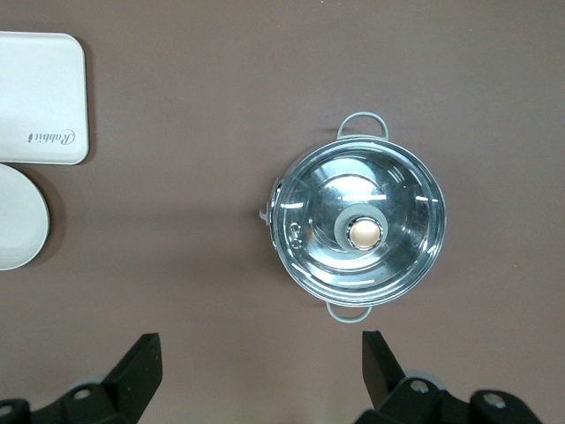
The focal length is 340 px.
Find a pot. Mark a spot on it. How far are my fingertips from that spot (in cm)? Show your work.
Where the fingertips would meet: at (262, 337), depth ≈ 16.4 cm
Pot: at (359, 233), depth ≈ 43.1 cm
Ahead = object depth − fingertip depth = 43.1 − 16.4 = 26.7 cm
Right of the fingertips ≈ 10.5 cm
Down from the fingertips ≈ -3.4 cm
Distance = √(ahead² + right² + down²) = √(26.7² + 10.5² + (-3.4)²) = 28.9 cm
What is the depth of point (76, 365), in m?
0.683
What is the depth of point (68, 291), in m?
0.659
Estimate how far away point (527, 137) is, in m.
0.576
